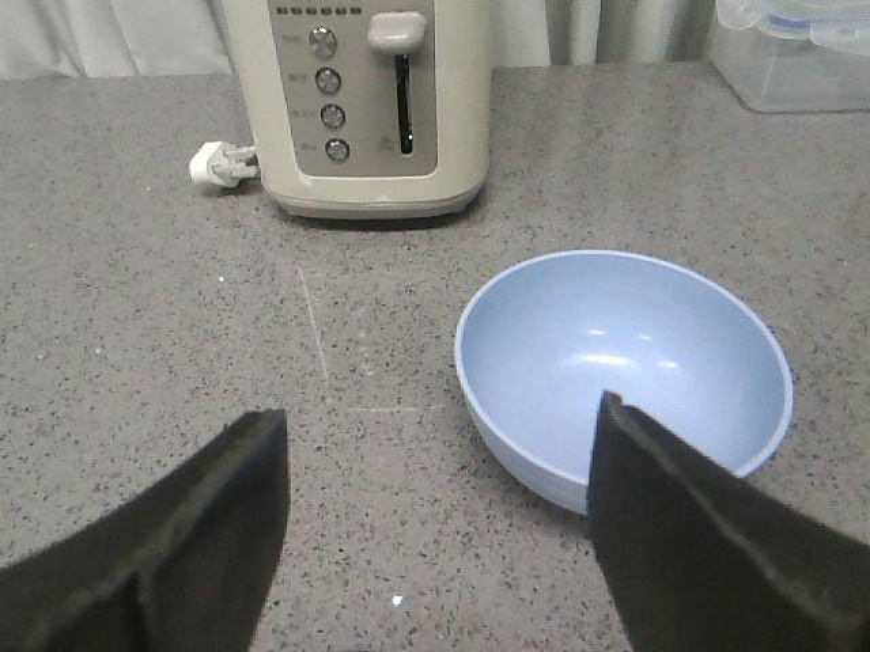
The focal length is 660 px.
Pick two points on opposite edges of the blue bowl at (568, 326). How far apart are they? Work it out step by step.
Physical size ≈ 13.2 cm
Edge pixels: (468, 406), (772, 335)
Size in the image = √((772 − 468)² + (406 − 335)²) = 312 px
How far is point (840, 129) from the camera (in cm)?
51.8
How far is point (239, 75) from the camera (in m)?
0.37
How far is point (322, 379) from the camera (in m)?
0.34
